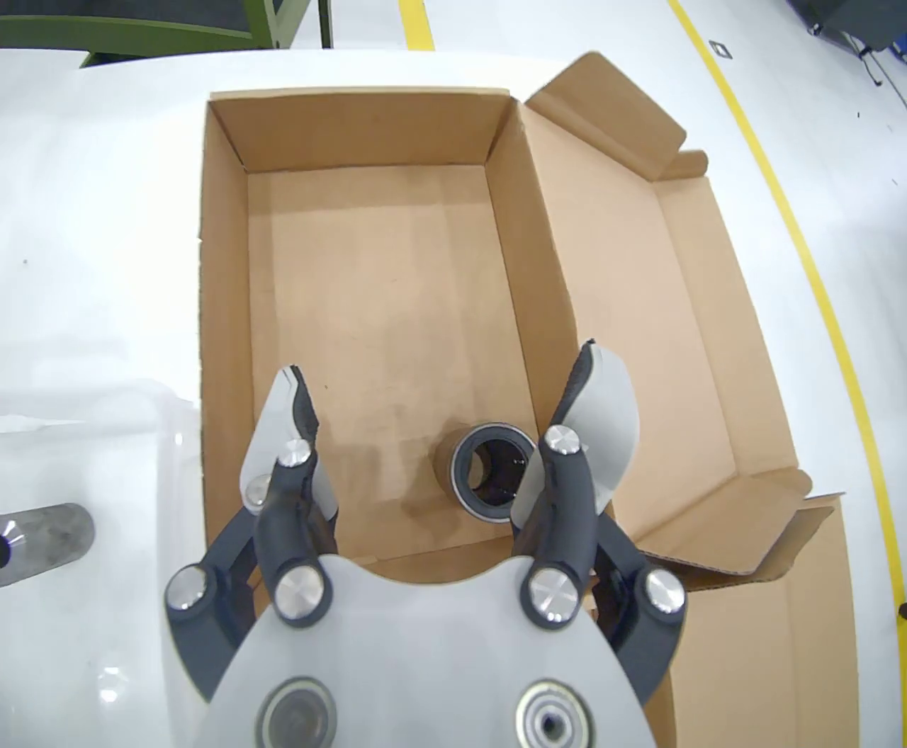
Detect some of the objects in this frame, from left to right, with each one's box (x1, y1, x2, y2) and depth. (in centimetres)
1. gray metal part: [196, 555, 655, 748], 4.9 cm
2. open cardboard box: [201, 54, 811, 585], 27.4 cm
3. black metal cylinder: [434, 423, 534, 523], 24.3 cm
4. gray metal part: [449, 422, 535, 523], 17.4 cm
5. gray metal part: [511, 344, 640, 528], 9.0 cm

